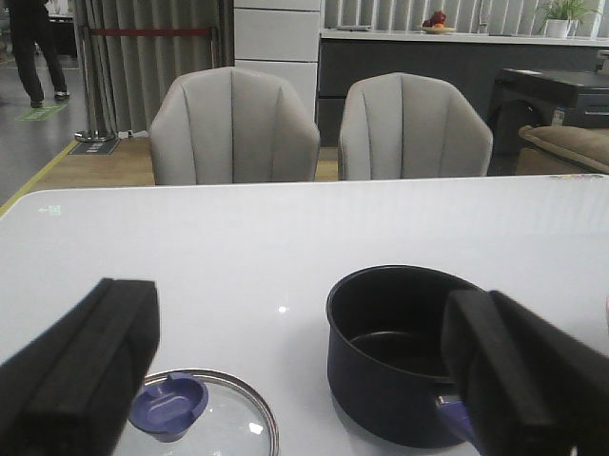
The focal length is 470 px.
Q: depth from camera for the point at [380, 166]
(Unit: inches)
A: 55.9
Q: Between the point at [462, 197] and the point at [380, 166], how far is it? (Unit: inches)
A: 19.8
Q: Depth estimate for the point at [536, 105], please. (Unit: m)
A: 2.004
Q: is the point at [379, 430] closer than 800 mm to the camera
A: yes
